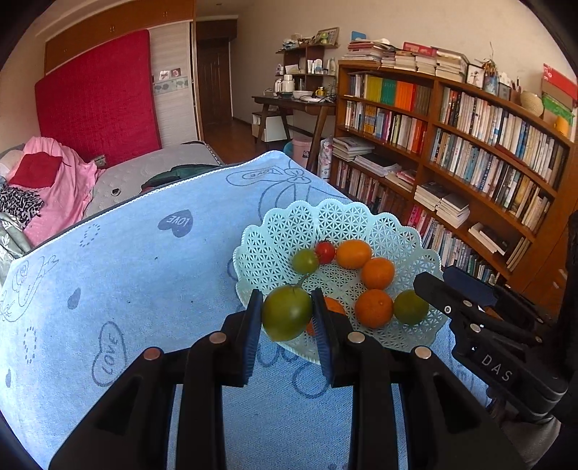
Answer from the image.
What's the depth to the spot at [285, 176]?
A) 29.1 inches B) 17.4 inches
B
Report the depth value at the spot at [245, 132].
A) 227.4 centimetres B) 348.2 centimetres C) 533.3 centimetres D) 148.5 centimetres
B
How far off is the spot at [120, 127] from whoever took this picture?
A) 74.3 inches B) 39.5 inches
A
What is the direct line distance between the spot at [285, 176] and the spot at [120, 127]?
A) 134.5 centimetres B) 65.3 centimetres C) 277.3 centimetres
C
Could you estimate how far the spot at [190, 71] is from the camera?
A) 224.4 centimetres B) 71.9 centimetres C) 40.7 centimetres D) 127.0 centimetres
A
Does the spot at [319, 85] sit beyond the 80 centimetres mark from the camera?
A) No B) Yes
B
